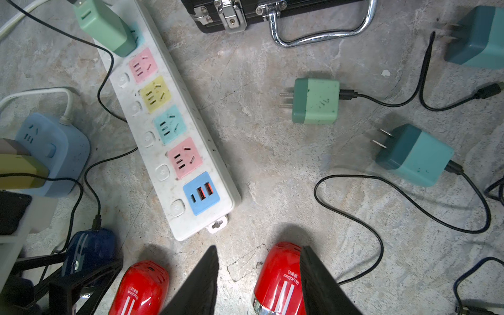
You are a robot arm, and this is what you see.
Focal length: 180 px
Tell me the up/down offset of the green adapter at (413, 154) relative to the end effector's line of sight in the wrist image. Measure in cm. up: 1.5
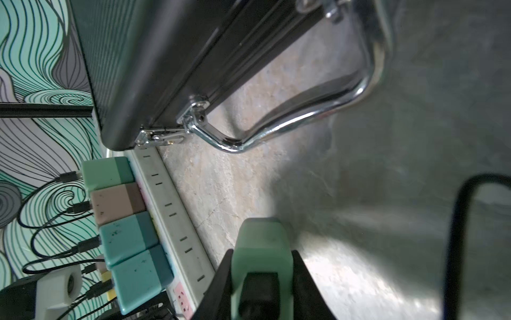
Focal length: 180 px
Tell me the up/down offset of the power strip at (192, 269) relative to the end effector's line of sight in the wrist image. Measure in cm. down: 8.8
